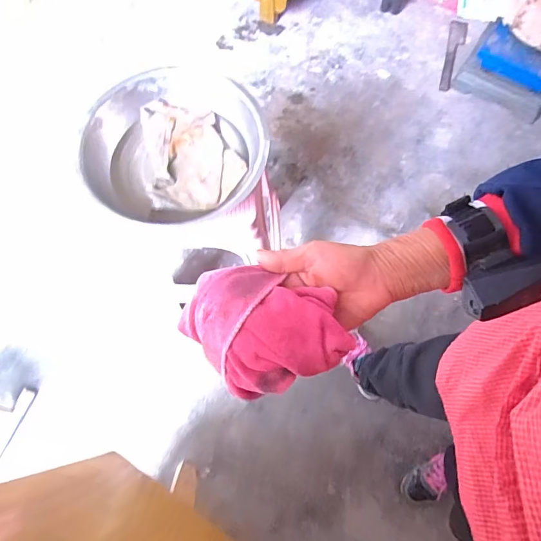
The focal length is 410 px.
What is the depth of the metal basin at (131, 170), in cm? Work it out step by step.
Endpoints: (80, 144), (269, 144)
Real size ≈ 36.8 cm
Size in pixels = 269 - 80 = 189 px
Distance from the camera = focal length × real size / size in pixels = 410 × 36.8 / 189 = 79.8 cm
